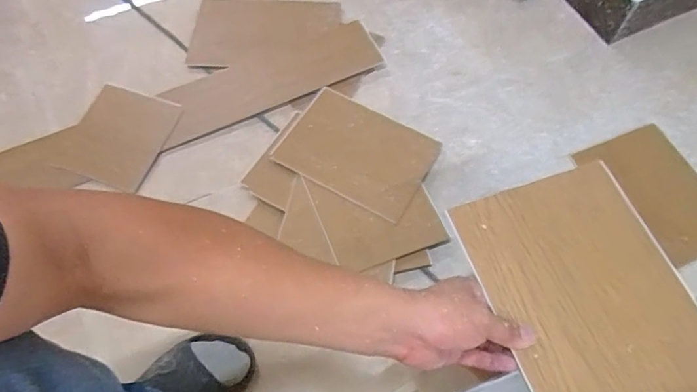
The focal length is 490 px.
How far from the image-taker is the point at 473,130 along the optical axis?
903 millimetres

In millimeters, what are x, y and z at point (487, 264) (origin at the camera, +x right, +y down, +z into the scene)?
(136, 67, 480)

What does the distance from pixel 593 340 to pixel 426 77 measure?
636 millimetres

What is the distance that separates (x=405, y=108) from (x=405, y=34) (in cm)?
20.2

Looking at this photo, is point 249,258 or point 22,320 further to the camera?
point 249,258

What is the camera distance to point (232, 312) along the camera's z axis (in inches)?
14.36

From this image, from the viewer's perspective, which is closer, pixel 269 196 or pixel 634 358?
pixel 634 358

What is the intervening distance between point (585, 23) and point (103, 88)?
977 mm

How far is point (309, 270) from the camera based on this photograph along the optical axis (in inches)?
15.27

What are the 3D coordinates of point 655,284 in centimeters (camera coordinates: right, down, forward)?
(29.3, 8.5, 46.8)

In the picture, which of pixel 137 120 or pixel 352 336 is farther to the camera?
pixel 137 120

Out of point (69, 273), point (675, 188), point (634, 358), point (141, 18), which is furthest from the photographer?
point (141, 18)

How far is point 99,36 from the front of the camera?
1047 millimetres

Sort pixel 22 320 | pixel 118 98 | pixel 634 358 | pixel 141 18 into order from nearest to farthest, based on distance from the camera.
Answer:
pixel 22 320 < pixel 634 358 < pixel 118 98 < pixel 141 18

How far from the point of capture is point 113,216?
33.2 cm

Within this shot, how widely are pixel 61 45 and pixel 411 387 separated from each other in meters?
0.978

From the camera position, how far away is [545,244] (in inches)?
19.10

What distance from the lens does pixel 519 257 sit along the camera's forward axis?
48.0 centimetres

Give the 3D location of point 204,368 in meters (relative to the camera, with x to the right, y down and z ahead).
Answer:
(-0.196, 0.236, 0.670)

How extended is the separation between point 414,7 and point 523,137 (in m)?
0.383

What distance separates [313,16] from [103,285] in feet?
2.750

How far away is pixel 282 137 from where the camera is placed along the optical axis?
86.8cm

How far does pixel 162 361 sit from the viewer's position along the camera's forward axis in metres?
0.672
